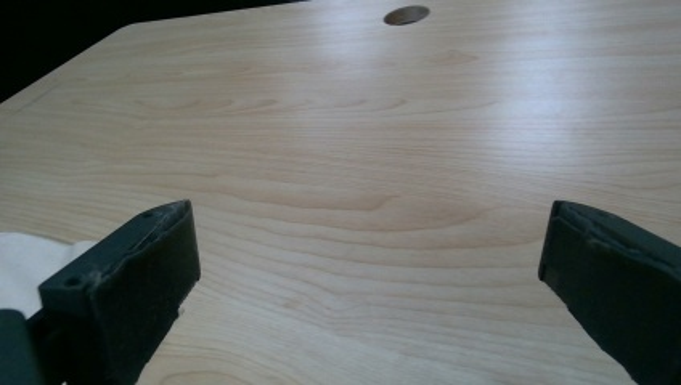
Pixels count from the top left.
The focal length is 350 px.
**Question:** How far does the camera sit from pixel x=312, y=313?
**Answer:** ~16.7 centimeters

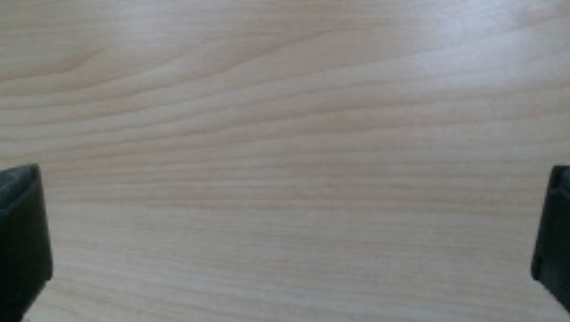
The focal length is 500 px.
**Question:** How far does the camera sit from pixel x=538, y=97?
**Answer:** ~15.7 centimeters

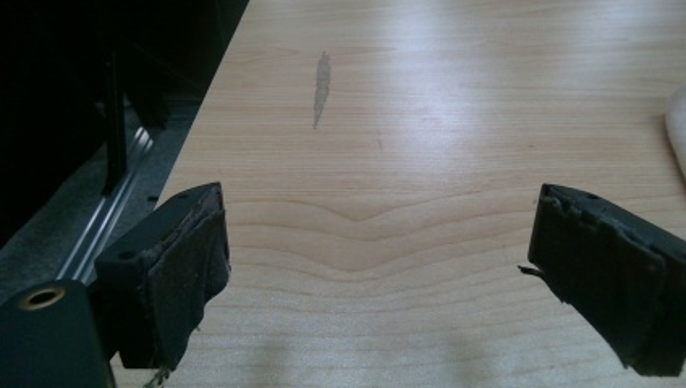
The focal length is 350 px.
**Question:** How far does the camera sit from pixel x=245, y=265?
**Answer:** ~13.8 centimeters

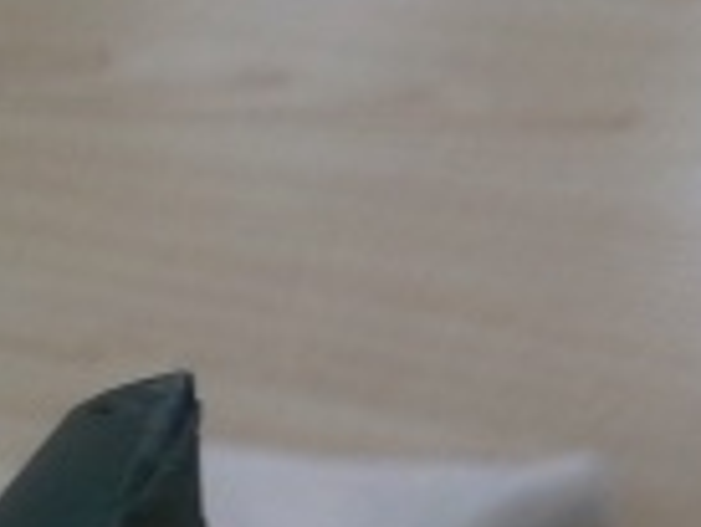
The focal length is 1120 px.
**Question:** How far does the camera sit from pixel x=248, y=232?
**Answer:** ~22.3 centimeters

